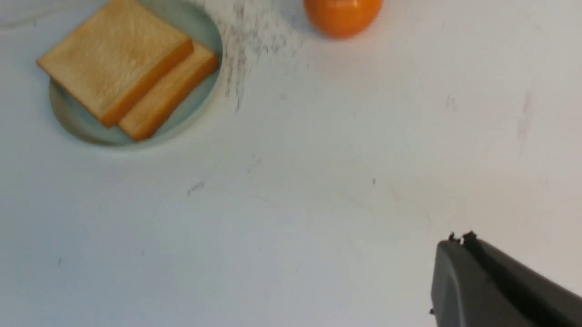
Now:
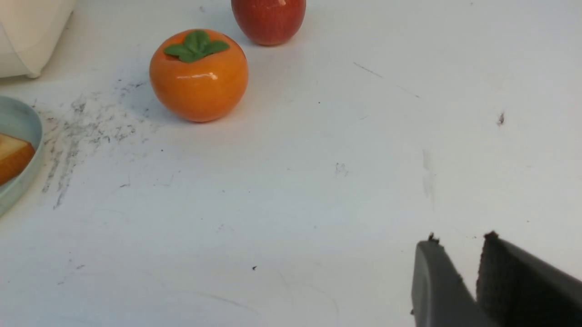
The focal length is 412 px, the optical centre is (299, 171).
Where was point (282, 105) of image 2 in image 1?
[410, 27]
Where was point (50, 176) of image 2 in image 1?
[228, 81]
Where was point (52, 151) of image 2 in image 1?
[226, 56]
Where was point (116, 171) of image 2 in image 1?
[275, 81]
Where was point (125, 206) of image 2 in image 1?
[284, 113]
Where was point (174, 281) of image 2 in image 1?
[320, 176]
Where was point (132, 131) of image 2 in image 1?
[284, 42]
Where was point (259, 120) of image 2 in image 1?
[388, 43]
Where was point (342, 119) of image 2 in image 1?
[462, 50]
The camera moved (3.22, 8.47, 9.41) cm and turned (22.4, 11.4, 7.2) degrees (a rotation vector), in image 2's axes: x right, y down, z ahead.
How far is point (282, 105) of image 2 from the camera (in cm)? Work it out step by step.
Match in image 1: (410, 27)
Lens distortion: small
Without the rotation = (410, 27) rotated by (-22.4, -11.4, -7.2) degrees = (313, 189)
Disparity in y = 189 - 105 = 84 px
Pixels from centre = 189 - 171 = 18 px
Depth = (focal length · move down - pixels from centre · move ahead) / disparity = (412 · 8.47 - 18 · 9.41) / 84 = (3489.64 - 169.38) / 84 = 3320.26 / 84 = 39.5 cm
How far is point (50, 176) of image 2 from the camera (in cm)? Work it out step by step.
Match in image 1: (228, 81)
Lens distortion: small
Without the rotation = (228, 81) rotated by (-22.4, -11.4, -7.2) degrees = (138, 260)
Disparity in x = 138 - 50 = 88 px
Pixels from centre = 138 - 299 = -161 px
Depth = (focal length · move right - pixels from centre · move ahead) / disparity = (412 · 3.22 - (-161) · 9.41) / 88 = (1326.64 - (-1515.01)) / 88 = 2841.65 / 88 = 32.3 cm
